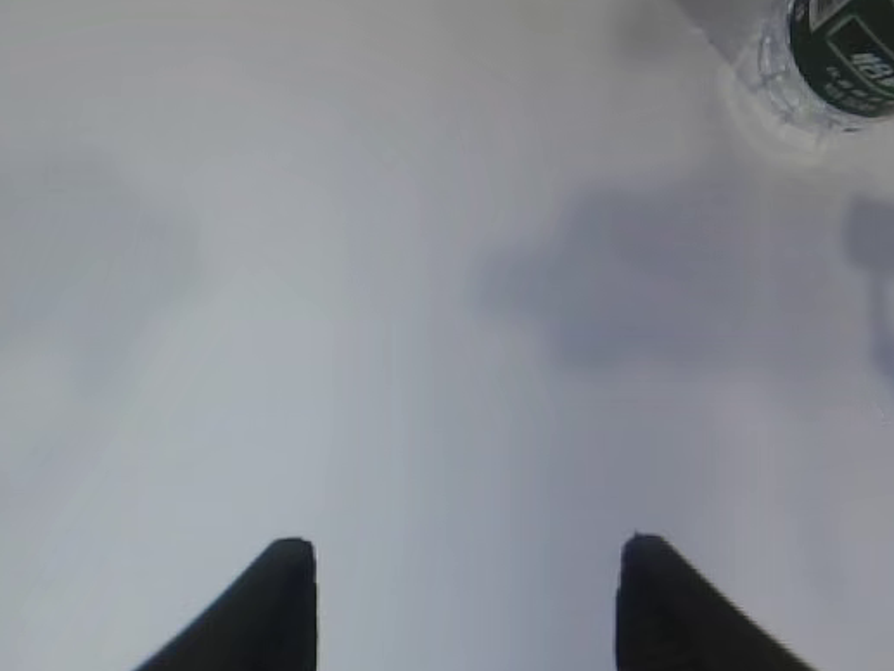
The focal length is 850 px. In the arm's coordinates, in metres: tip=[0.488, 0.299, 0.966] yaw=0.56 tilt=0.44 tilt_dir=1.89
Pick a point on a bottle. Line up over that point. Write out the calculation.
Bottle: at (842, 56)
Spot straight below the gripper: (406, 492)
Gap right in the picture ≈ 0.136 m
Gap up in the picture ≈ 0.144 m
Picture right, in the arm's axes = (cos(yaw), sin(yaw)) = (cos(0.56), sin(0.56)) = (0.847, 0.531)
Picture up, in the arm's axes = (-sin(yaw), cos(yaw)) = (-0.531, 0.847)
Move = gap right × picture right + gap up × picture up = 0.136 × (0.847, 0.531) + 0.144 × (-0.531, 0.847) = (0.039, 0.194) m
Goal = tip + move = (0.488, 0.299) + (0.039, 0.194) = (0.527, 0.493) m
Length of the move = √(0.039² + 0.194²) = 0.198 m
Lined up to begin with (within 0.02 m)? 0.198 ≥ 0.02, so no
